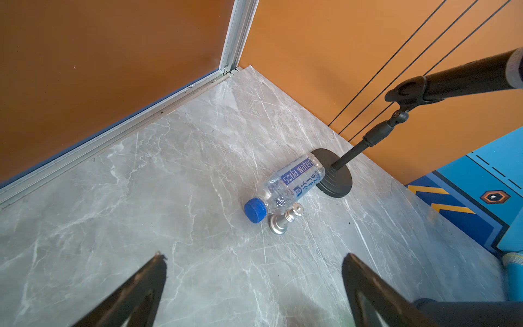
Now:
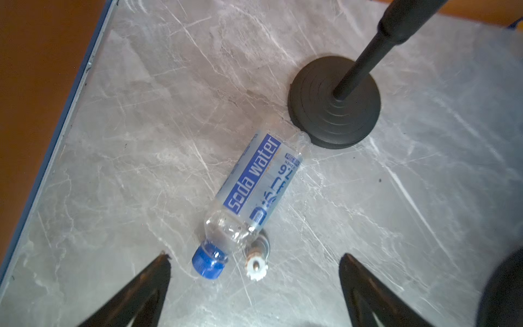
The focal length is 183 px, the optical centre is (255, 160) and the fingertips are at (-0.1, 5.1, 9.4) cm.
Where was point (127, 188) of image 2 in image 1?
[204, 151]
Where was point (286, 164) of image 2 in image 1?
[314, 175]
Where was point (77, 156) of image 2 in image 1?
[180, 119]
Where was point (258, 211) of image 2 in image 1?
[298, 188]
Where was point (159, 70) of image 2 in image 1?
[243, 110]
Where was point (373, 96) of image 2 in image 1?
[349, 178]
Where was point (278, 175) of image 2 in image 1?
[310, 177]
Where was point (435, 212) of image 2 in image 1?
[377, 255]
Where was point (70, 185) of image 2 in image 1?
[168, 130]
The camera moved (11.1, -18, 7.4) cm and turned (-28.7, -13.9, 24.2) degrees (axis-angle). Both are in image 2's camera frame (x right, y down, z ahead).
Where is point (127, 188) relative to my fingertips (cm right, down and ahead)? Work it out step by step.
In image 1: (204, 151)
Lens distortion: small
Without the rotation = (204, 151) rotated by (28.7, 13.9, -24.2) degrees = (226, 69)
Parallax in y = 69 − 188 = -119 px
Pixels from centre = 69 − 160 = -91 px
Depth = (focal length × move down − pixels from centre × move ahead) ÷ parallax = (183 × (-18) − (-91) × 7.4) ÷ (-119) = (-3294 − (-673.4)) ÷ (-119) = -2620.6 ÷ (-119) = 22.0 cm
Right of the camera ≈ -15.4 cm
Down from the camera ≈ 3.2 cm
Offset = (right, down, depth) − fingertips = (-15.4, 3.2, 22.0) − (-0.1, 5.1, 9.4) = (-15.3, -1.9, 12.6) cm
Would the fingertips close on that exact spot? no
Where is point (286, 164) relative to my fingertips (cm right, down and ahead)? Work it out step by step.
In image 1: (314, 175)
Lens distortion: small
Without the rotation = (314, 175) rotated by (28.7, 13.9, -24.2) degrees = (359, 31)
Parallax in y = 31 − 164 = -133 px
Pixels from centre = 31 − 160 = -129 px
Depth = (focal length × move down − pixels from centre × move ahead) ÷ parallax = (183 × (-18) − (-129) × 7.4) ÷ (-133) = (-3294 − (-954.6)) ÷ (-133) = -2339.4 ÷ (-133) = 17.6 cm
Right of the camera = (x − centre x) × depth ÷ focal length = (286 − 255) × 17.6 ÷ 183 = 3.0 cm
Down from the camera = (y − centre y) × depth ÷ focal length = (164 − 160) × 17.6 ÷ 183 = 0.4 cm
Offset = (right, down, depth) − fingertips = (3.0, 0.4, 17.6) − (-0.1, 5.1, 9.4) = (3.1, -4.7, 8.2) cm
Would the fingertips close on that exact spot? no
